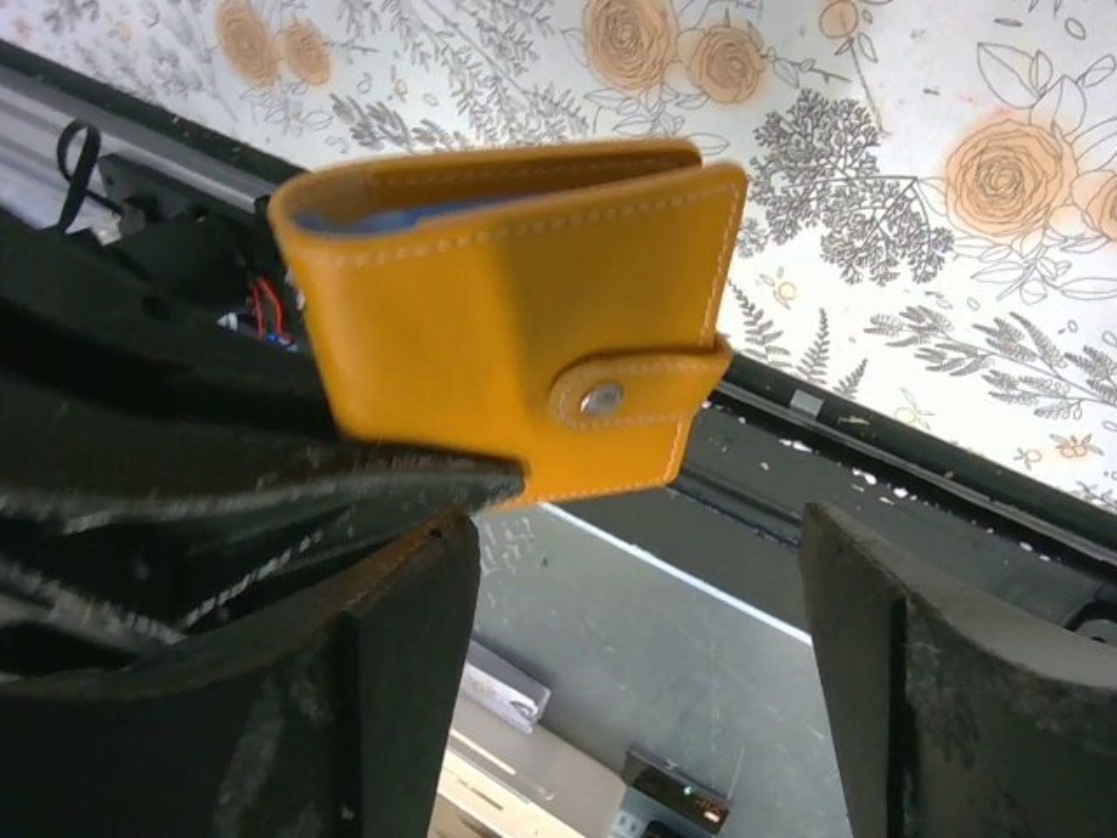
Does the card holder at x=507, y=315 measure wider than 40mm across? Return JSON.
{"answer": true}

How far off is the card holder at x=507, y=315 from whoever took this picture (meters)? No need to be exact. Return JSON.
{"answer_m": 0.14}

